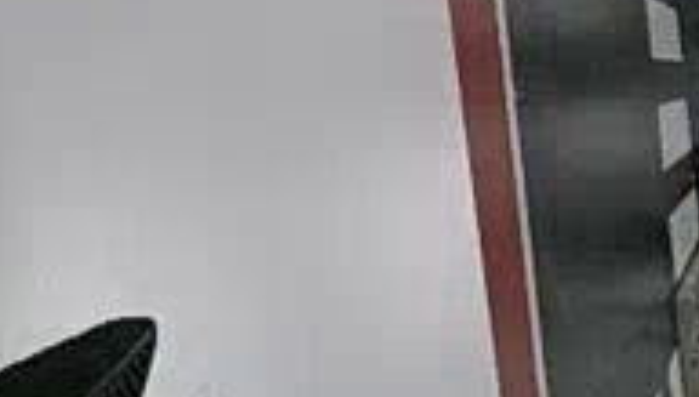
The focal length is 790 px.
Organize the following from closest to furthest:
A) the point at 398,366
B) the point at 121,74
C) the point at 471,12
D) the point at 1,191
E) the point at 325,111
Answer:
the point at 1,191, the point at 121,74, the point at 325,111, the point at 398,366, the point at 471,12

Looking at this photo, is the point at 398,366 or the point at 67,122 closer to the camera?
the point at 67,122

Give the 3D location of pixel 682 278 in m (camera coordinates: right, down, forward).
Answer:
(2.878, 0.703, 6.580)

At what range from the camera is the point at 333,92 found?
0.45 meters

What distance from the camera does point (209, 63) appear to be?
361 mm

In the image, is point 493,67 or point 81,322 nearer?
point 81,322

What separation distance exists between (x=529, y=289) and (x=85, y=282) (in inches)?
118.84

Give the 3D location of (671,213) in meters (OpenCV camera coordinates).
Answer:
(2.713, 0.134, 6.384)

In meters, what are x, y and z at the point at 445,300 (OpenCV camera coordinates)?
(0.069, 0.071, 0.559)

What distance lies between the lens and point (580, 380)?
3.72m

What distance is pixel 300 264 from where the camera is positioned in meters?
0.41

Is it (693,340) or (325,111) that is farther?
(693,340)

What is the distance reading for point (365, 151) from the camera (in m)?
0.48

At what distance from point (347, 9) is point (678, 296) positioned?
6532 millimetres

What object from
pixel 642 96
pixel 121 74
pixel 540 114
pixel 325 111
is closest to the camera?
pixel 121 74

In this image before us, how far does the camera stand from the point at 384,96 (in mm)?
498

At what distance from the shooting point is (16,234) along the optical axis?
0.909 ft

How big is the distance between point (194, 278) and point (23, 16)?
125 millimetres

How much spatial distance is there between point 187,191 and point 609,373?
165.65 inches

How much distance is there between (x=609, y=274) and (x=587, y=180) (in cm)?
62.2

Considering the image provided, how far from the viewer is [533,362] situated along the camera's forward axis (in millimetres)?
3151

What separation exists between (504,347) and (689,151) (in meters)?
5.75

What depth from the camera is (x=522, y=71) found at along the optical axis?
3.29 meters
